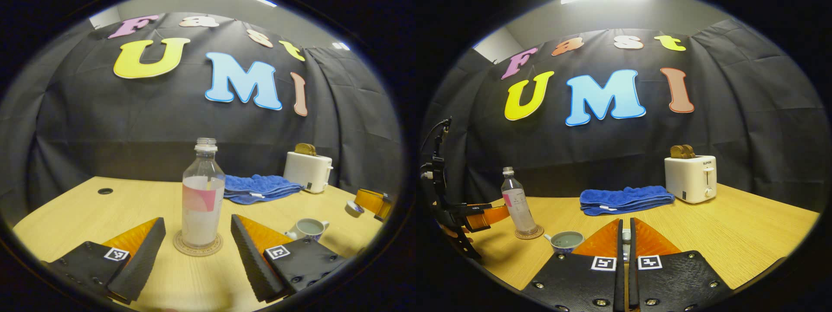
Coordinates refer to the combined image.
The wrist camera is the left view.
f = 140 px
Can you tell how far the round cork coaster near [196, 251] is from the camera? Measure in inches. -> ~7.2 inches.
Hey, which is nearer the camera, pixel [304, 139] or pixel [249, 191]? -> Pixel [249, 191].
Estimate depth: pixel [236, 193]. Measure in inches. -> ~16.8 inches.
What is the depth value of pixel [246, 181]? Measure in inches. -> ~20.6 inches.
